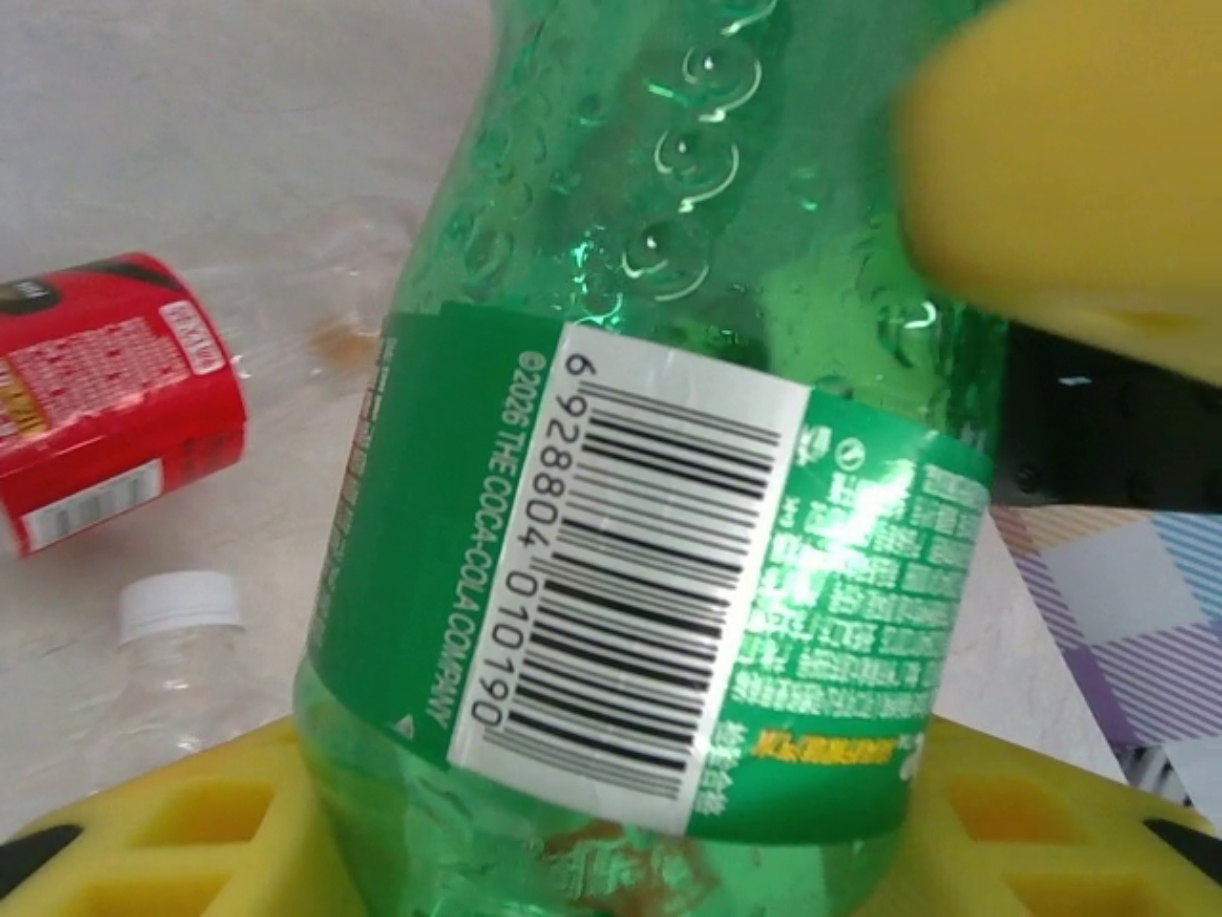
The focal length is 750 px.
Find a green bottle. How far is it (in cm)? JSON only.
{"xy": [663, 497], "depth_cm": 5.2}
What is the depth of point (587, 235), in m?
0.056
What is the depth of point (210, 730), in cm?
23.3
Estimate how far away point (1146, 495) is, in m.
0.129
